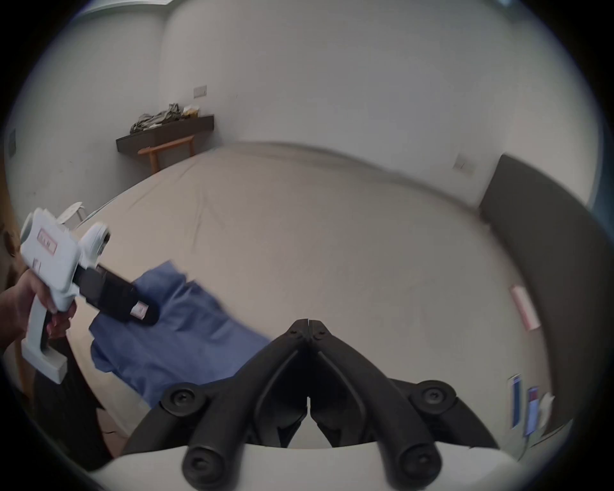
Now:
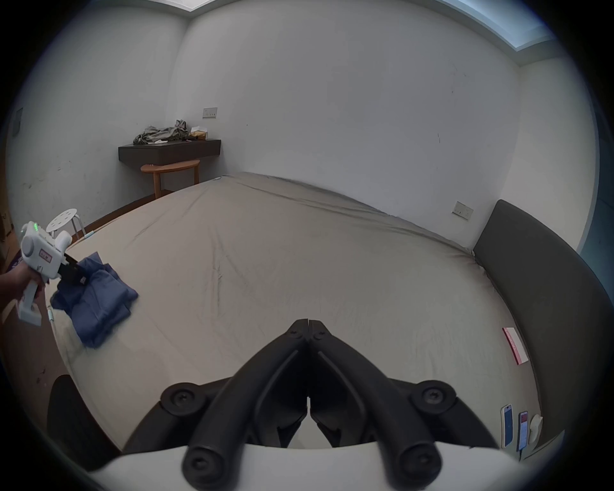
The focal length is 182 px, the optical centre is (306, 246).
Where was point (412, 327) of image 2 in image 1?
[400, 266]
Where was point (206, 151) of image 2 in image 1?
[200, 127]
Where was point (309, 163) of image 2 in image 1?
[301, 124]
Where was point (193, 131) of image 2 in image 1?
[185, 111]
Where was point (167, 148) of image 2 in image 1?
[161, 129]
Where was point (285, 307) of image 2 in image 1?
[257, 242]
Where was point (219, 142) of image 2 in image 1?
[212, 117]
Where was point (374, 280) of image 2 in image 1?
[359, 220]
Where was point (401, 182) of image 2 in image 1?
[396, 135]
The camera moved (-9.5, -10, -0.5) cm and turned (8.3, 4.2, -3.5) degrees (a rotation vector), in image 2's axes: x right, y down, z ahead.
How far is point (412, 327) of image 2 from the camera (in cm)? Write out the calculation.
In image 1: (400, 266)
Lens distortion: too large to triangulate
Depth ≈ 41.4 cm
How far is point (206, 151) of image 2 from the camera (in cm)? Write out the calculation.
In image 1: (200, 127)
Lens distortion: too large to triangulate
Depth ≈ 119.3 cm
